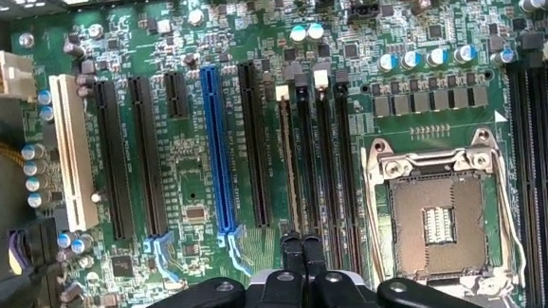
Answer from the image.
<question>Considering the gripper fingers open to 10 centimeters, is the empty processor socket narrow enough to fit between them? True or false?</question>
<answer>true</answer>
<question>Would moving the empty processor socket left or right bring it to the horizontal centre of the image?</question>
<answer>left</answer>
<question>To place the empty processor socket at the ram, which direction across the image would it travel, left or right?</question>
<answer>left</answer>
